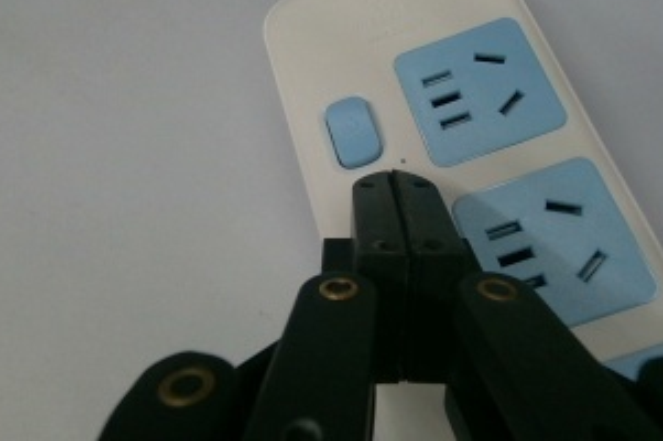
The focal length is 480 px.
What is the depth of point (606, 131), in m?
0.140
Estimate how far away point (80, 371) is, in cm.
14.2
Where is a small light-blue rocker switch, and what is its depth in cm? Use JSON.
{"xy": [353, 131], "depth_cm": 12.0}
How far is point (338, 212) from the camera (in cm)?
11.4
